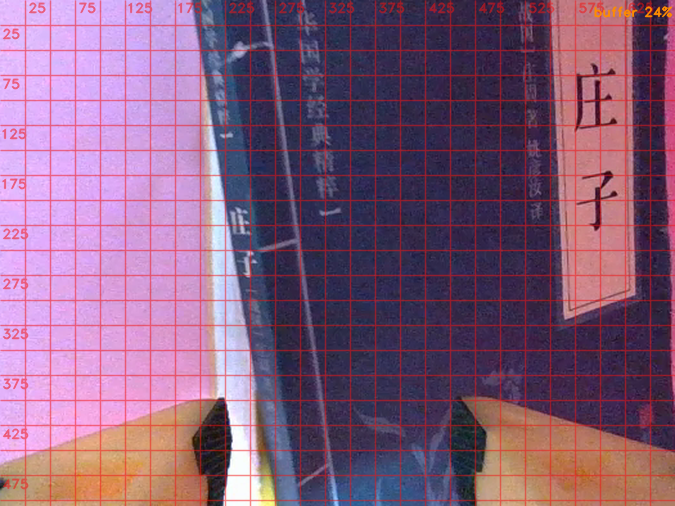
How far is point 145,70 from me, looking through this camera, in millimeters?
131 millimetres

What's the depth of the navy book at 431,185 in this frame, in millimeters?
112 millimetres

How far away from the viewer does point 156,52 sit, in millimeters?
132 millimetres

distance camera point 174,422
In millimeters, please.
81 millimetres

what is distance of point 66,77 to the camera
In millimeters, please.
119 millimetres

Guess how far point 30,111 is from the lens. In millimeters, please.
115 millimetres

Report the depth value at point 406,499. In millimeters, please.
121 millimetres

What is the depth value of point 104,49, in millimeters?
124 millimetres

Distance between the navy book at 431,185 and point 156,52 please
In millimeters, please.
83 millimetres

